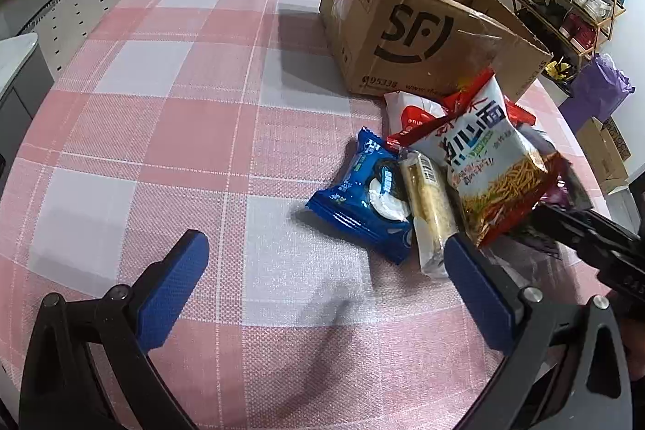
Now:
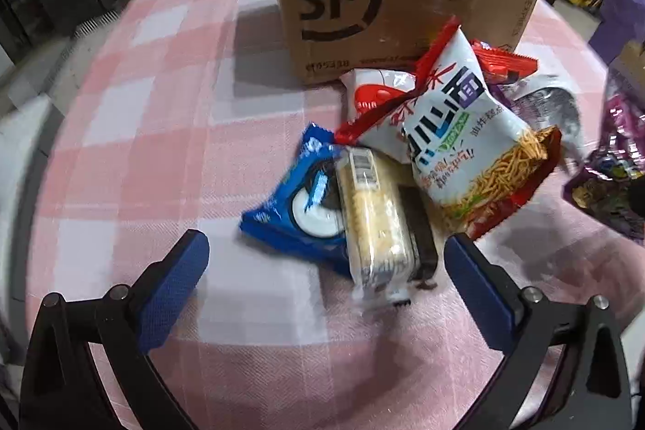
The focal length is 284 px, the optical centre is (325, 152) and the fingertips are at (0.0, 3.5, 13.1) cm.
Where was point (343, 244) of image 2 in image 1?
[408, 228]
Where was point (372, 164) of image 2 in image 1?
[430, 166]
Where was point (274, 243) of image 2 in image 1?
[338, 224]
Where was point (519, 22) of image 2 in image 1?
[523, 85]
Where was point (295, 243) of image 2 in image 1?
[360, 225]
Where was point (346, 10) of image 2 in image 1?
[416, 42]
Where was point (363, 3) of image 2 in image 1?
[430, 41]
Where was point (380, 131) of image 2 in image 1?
[427, 141]
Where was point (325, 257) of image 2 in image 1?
[381, 242]
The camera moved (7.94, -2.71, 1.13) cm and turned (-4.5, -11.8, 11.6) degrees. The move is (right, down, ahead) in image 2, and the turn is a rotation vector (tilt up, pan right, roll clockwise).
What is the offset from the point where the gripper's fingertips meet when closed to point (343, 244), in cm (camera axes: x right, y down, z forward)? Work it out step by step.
In image 1: (408, 228)
Lens distortion: small
With the camera's turn undone = (408, 228) rotated by (4.5, 11.8, -11.6) degrees = (487, 185)
Parallax in x = 487 - 343 = 144 px
Pixels from centre = 487 - 325 = 162 px
Depth = (focal length * move right - pixels from centre * move ahead) / parallax = (284 * 7.94 - 162 * 1.13) / 144 = (2254.96 - 183.06) / 144 = 2071.9 / 144 = 14.4 cm
Right of the camera = (x - centre x) * depth / focal length = (343 - 325) * 14.4 / 284 = 0.9 cm
Down from the camera = (y - centre y) * depth / focal length = (244 - 152) * 14.4 / 284 = 4.7 cm
From the fingertips = (right, down, depth) - fingertips = (0.9, 4.7, 14.4) - (0.0, 3.5, 13.1) = (0.9, 1.2, 1.3) cm
Between the fingers? maybe
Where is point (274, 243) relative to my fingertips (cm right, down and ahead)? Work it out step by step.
In image 1: (338, 224)
Lens distortion: small
With the camera's turn undone = (338, 224) rotated by (4.5, 11.8, -11.6) degrees = (409, 193)
Parallax in x = 409 - 274 = 135 px
Pixels from centre = 409 - 325 = 84 px
Depth = (focal length * move right - pixels from centre * move ahead) / parallax = (284 * 7.94 - 84 * 1.13) / 135 = (2254.96 - 94.92) / 135 = 2160.04 / 135 = 16.0 cm
Right of the camera: about -3.0 cm
Down from the camera: about 5.4 cm
From the fingertips = (right, down, depth) - fingertips = (-3.0, 5.4, 16.0) - (0.0, 3.5, 13.1) = (-3.0, 1.9, 2.9) cm
Between the fingers? no
